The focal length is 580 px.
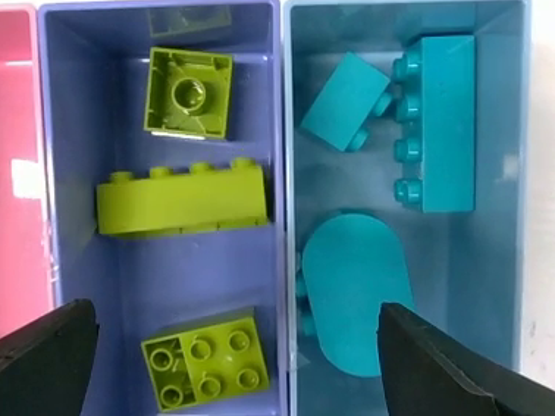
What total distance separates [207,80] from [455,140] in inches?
3.79

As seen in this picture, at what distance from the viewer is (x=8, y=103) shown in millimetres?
244

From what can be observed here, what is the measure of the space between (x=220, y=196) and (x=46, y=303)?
0.325 ft

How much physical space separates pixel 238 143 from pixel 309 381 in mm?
108

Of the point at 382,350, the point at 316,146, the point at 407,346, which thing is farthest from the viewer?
the point at 316,146

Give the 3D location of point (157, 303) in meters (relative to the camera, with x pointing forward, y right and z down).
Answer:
(0.248, -0.052, 0.042)

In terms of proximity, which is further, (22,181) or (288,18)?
(22,181)

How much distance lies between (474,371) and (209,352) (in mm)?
147

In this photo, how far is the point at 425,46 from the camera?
21.2cm

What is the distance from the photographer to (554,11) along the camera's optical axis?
24.7cm

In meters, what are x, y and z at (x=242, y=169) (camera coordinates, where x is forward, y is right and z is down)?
(0.218, -0.013, -0.014)

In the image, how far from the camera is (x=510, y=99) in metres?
0.187

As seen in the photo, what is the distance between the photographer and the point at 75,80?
197mm

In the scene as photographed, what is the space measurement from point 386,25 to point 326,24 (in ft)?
0.069

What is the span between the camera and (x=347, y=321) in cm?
21.7

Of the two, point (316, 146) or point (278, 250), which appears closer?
point (278, 250)

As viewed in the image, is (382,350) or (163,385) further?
(163,385)

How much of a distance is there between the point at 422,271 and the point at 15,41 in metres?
0.185

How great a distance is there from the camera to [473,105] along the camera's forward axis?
0.699 ft

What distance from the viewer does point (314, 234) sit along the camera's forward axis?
216mm

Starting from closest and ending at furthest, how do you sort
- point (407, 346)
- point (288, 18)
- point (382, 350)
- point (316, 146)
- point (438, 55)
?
point (407, 346)
point (382, 350)
point (288, 18)
point (438, 55)
point (316, 146)

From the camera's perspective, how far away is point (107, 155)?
9.14 inches

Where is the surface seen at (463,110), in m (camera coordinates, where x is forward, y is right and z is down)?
(0.213, 0.067, -0.035)
